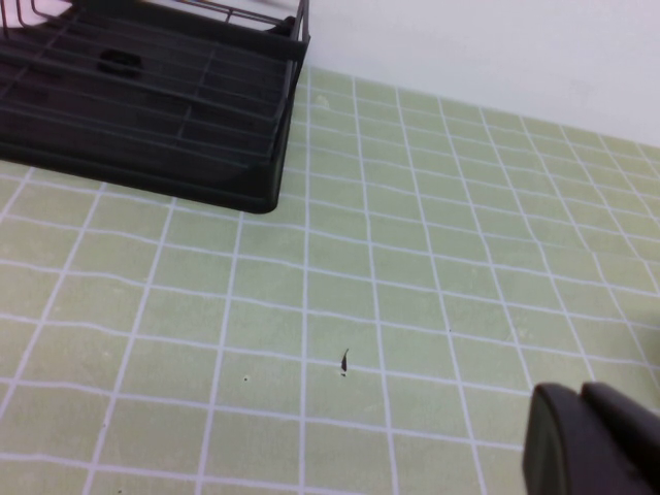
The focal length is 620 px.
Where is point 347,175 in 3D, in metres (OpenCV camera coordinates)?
(0.016, -0.072, 0.525)

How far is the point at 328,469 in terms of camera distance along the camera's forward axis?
32.8 centimetres

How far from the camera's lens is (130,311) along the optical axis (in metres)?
0.36

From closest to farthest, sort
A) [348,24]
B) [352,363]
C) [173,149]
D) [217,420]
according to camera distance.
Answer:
[217,420] → [352,363] → [173,149] → [348,24]

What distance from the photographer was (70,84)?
475 mm

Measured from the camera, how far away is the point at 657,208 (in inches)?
24.95

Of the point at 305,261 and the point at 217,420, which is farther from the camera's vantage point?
the point at 305,261

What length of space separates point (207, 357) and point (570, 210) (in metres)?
0.39

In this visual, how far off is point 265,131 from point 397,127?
0.16 metres

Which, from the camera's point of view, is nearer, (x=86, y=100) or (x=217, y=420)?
(x=217, y=420)

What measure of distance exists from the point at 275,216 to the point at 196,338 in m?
0.13

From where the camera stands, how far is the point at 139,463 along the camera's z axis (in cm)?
30.4

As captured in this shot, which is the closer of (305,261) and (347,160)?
(305,261)

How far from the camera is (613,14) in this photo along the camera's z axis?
25.21 inches

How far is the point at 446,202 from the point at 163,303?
268 millimetres

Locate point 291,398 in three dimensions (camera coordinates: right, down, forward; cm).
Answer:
(-2.1, 7.8, 35.3)

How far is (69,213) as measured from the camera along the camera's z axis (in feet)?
1.33

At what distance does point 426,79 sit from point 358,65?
76mm

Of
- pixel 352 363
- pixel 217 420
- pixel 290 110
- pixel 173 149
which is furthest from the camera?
pixel 290 110

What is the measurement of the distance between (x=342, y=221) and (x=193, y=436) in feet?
0.71

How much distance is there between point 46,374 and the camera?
323 mm

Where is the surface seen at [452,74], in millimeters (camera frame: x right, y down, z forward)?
(134, -201, 678)

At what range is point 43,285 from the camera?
14.21 inches
